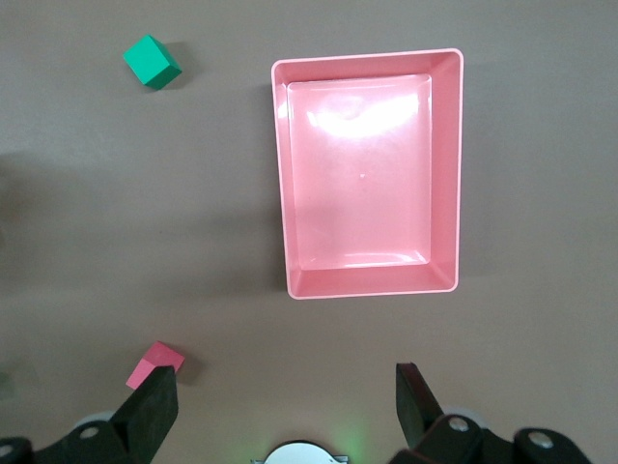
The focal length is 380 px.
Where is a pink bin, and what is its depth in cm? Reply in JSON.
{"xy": [444, 174], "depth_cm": 53.4}
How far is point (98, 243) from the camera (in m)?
0.63
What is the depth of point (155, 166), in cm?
59.7
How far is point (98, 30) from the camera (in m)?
0.55
